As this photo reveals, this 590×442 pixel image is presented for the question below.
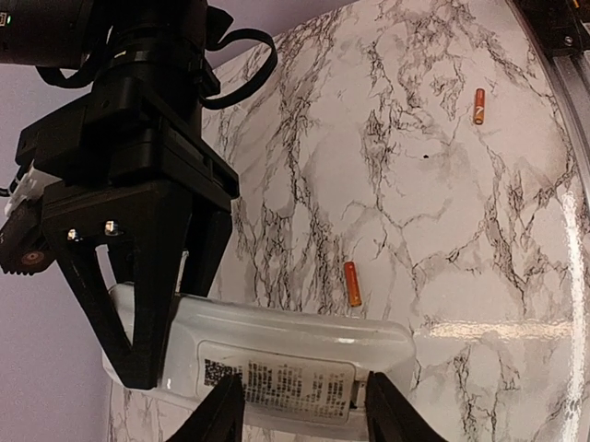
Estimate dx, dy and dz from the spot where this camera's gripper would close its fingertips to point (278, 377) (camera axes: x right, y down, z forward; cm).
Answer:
(-0.8, -0.3, 0.3)

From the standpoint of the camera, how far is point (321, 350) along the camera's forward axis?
3.84 inches

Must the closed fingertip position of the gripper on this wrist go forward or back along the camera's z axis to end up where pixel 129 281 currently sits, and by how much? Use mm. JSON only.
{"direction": "forward", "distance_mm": 40}

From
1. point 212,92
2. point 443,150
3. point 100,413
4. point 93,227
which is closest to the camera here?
point 93,227

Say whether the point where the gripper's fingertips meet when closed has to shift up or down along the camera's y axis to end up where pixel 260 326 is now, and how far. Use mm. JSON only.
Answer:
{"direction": "up", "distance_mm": 19}

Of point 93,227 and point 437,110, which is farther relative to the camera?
point 437,110

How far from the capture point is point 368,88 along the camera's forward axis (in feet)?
1.218

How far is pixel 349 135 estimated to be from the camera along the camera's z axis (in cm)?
36.0

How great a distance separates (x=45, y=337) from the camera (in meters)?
0.426

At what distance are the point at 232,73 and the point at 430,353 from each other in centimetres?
63.6

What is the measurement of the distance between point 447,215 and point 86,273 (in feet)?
0.892

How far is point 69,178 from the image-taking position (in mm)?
92

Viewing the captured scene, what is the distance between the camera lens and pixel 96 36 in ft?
0.370

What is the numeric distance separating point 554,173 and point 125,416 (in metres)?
0.707

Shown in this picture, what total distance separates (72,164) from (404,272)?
25.8 cm

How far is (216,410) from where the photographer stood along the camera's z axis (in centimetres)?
6.9

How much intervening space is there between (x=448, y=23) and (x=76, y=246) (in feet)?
1.543

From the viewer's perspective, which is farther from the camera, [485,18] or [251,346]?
[485,18]

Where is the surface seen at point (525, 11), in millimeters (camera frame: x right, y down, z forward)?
(294, -283, 265)

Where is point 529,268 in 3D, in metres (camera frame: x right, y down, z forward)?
(0.186, 0.033, 0.204)

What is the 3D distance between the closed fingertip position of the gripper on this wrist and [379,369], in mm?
26

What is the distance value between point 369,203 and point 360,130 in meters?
0.099

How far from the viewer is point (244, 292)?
369 millimetres

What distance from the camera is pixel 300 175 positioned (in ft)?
1.254

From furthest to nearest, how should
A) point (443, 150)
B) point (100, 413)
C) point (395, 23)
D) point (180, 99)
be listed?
1. point (100, 413)
2. point (395, 23)
3. point (443, 150)
4. point (180, 99)

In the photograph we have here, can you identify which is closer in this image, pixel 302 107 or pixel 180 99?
pixel 180 99

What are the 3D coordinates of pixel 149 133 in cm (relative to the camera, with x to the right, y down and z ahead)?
(-4.7, -2.9, 8.7)
